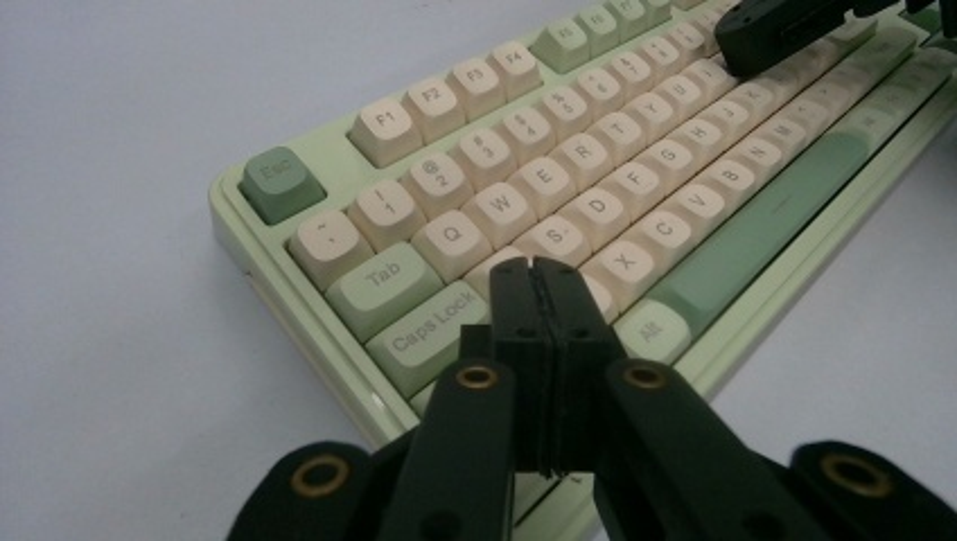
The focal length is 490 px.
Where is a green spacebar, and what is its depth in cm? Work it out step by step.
Position in the image: (705, 282)
Edges: (743, 209), (780, 246)
Span in pixels = sqrt((780 - 743)^2 + (246 - 209)^2) = 52 px
Actual span ≈ 1.6 cm
Distance from the camera = focal length * actual span / span in pixels = 490 * 1.6 / 52 = 15.1 cm
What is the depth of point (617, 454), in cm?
6.6
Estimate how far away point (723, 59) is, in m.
0.20
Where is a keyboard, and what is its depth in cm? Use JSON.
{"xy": [585, 152], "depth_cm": 16.4}
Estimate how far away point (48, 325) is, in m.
0.15
